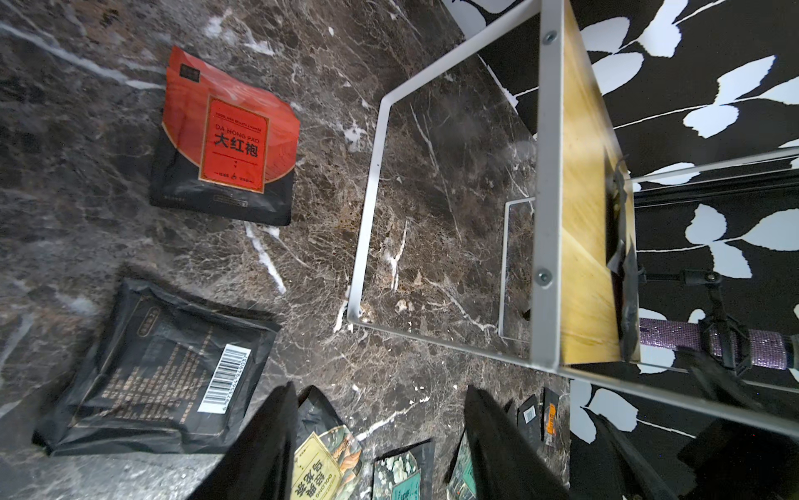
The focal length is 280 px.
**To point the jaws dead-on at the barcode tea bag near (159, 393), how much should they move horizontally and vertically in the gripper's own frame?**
left by 12.4 cm; down by 4.6 cm

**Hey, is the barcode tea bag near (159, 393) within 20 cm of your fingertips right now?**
yes

